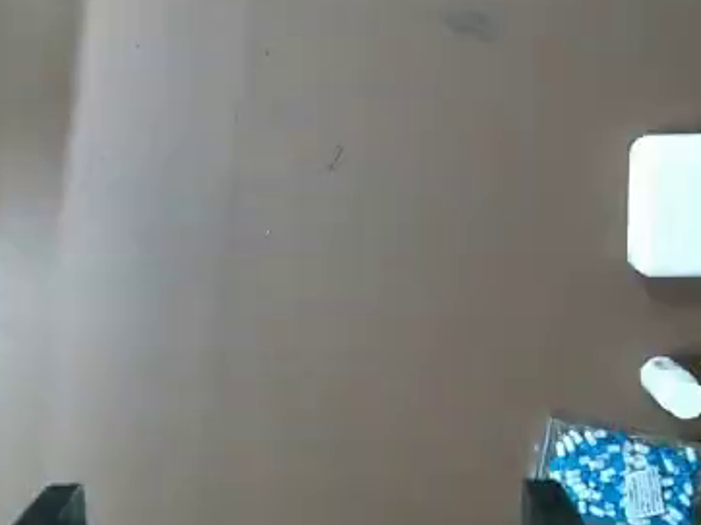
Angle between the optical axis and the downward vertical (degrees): 11
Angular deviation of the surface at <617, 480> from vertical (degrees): 83
